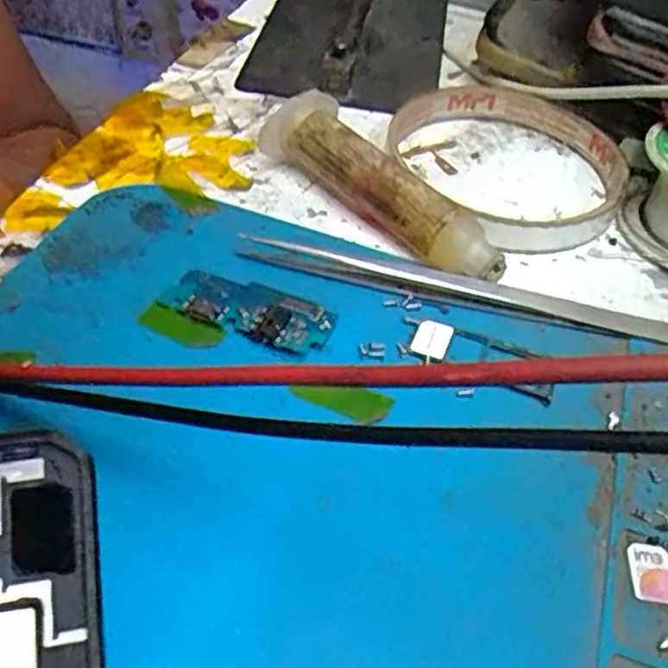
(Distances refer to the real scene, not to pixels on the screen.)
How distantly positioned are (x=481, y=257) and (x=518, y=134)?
0.094 m

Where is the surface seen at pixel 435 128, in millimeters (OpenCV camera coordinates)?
(39, -79, 263)

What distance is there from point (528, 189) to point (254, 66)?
126 millimetres

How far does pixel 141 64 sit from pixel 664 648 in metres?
1.644

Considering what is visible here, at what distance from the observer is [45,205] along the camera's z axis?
0.213m

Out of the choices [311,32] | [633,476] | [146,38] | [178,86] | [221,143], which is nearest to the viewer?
[633,476]

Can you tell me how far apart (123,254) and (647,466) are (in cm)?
15.0

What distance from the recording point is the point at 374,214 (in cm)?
21.3

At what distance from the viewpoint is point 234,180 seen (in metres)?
0.230

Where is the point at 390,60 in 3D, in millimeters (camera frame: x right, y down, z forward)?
(25, -118, 297)

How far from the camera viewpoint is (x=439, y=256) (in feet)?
0.661

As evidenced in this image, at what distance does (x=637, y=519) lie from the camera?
151mm

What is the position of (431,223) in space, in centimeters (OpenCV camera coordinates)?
(2.8, -3.2, 19.9)

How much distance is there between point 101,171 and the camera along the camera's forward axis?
0.228 m

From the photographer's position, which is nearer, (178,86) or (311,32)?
(178,86)

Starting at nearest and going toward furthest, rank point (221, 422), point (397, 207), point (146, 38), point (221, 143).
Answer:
point (221, 422) → point (397, 207) → point (221, 143) → point (146, 38)

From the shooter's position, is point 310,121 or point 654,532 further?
point 310,121

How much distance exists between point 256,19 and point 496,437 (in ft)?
0.892

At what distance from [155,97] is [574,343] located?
179 mm

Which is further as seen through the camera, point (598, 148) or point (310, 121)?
point (598, 148)

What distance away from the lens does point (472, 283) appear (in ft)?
0.627

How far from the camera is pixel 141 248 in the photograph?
20.1 centimetres

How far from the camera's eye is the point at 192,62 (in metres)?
0.288
